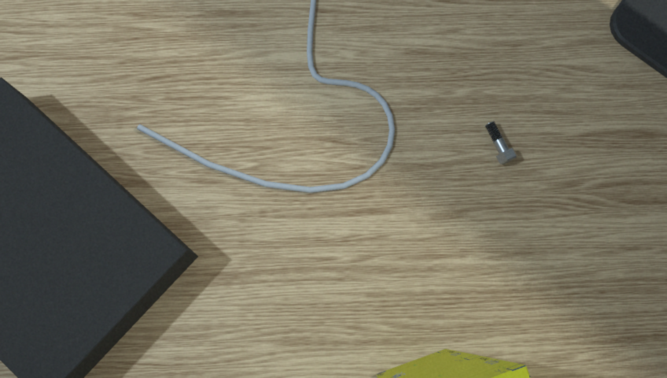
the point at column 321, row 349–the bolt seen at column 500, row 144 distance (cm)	23.6
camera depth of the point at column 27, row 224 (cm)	47.1
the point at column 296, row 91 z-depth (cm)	55.5
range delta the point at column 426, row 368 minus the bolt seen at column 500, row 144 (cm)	-10.3
